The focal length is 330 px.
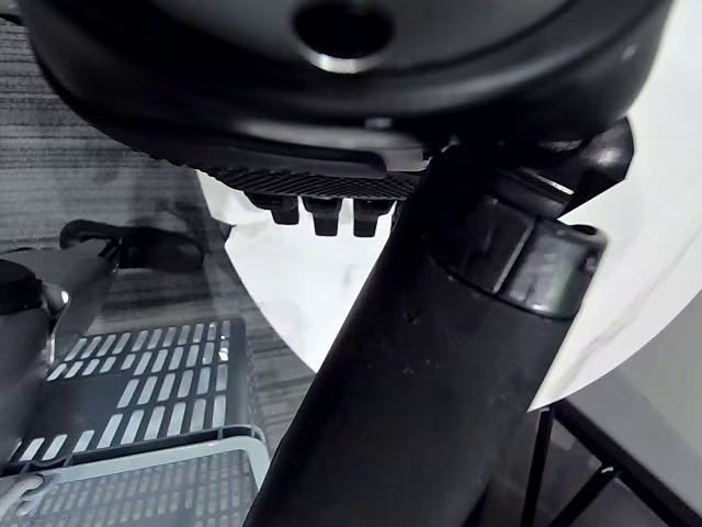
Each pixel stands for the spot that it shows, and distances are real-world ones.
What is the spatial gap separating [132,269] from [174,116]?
0.684m

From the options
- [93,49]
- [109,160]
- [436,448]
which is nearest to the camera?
[93,49]

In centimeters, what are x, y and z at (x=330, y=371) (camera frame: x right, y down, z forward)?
(-0.8, 1.9, 7.0)

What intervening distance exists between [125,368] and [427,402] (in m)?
0.541

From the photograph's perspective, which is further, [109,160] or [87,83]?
[109,160]

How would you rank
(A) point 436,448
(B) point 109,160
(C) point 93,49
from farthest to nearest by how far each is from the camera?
(B) point 109,160
(A) point 436,448
(C) point 93,49

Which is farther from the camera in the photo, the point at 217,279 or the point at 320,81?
the point at 217,279

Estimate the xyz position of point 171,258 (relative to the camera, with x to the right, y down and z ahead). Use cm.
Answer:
(-34.6, -3.9, 58.7)

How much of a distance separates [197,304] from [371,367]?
2.223 ft

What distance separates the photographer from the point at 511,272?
0.060 metres

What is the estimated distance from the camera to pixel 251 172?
0.067m

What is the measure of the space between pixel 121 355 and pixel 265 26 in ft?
2.041

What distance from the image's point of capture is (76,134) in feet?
1.822

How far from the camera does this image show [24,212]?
56.5cm

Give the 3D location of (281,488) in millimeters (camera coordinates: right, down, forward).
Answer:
(-18, 45, 71)

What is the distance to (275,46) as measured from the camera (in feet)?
0.140

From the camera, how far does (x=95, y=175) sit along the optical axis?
57.5 centimetres

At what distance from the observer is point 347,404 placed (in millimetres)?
66

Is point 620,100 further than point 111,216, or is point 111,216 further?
point 111,216

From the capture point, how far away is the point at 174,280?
0.633 m

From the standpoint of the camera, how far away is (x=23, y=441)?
29.5cm

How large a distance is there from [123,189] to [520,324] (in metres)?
0.720
